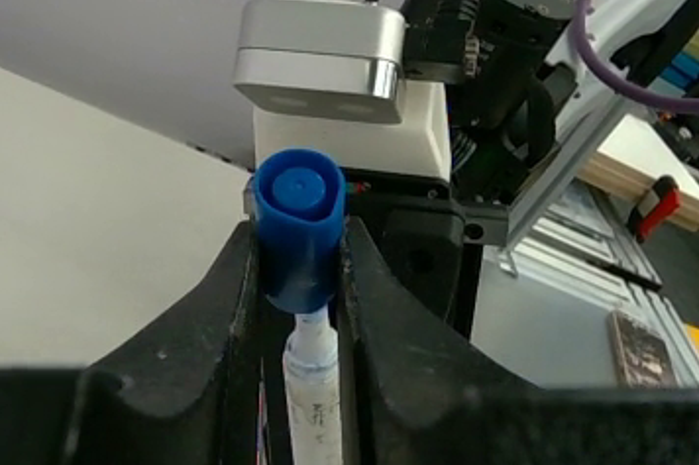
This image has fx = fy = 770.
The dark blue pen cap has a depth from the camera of thirteen centimetres.
